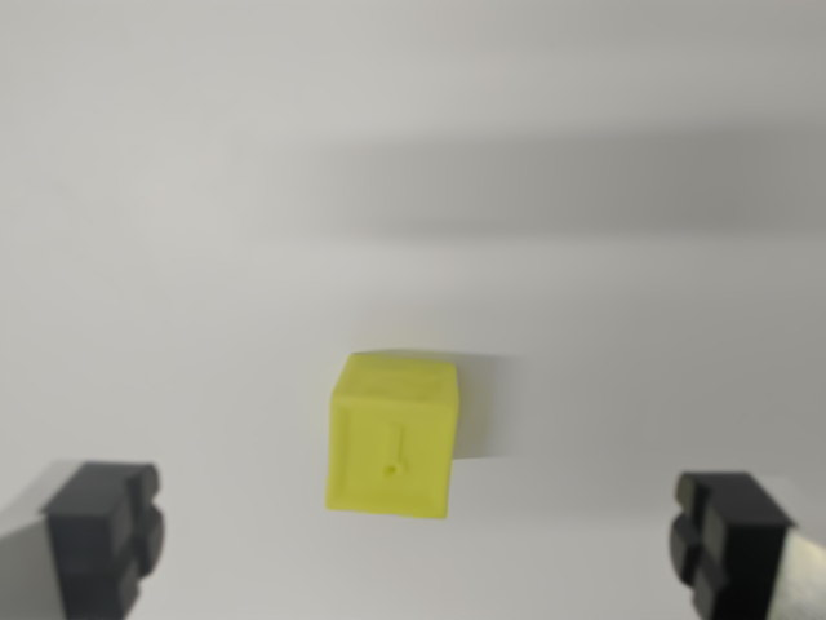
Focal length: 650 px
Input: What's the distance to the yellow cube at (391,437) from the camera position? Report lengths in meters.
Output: Around 0.279 m.
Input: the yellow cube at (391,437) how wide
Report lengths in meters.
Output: Probably around 0.054 m.
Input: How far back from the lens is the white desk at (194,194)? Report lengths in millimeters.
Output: 304 mm or so.
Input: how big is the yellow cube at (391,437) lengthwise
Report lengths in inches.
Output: Estimated 3.0 in.
